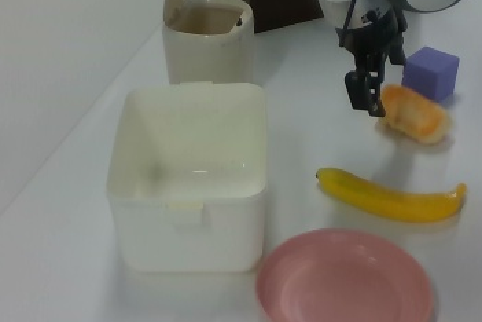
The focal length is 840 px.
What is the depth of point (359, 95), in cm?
107.4
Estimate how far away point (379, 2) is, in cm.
98.9
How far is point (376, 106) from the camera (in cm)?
111.4
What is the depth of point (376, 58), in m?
1.079
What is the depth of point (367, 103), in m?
1.078
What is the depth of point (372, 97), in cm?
109.5
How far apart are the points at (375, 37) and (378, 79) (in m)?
0.071
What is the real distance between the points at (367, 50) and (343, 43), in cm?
3.2
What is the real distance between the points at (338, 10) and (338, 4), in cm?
1.0
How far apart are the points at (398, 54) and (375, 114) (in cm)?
10.0
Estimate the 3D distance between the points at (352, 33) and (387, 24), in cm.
4.5
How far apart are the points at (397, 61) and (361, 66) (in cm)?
12.9
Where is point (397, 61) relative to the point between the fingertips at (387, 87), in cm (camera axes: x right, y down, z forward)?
1.7, -3.7, 1.4
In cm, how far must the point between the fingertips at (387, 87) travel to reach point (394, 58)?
4.4
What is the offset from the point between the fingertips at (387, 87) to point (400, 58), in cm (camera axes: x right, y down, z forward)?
1.9, -4.0, 0.6
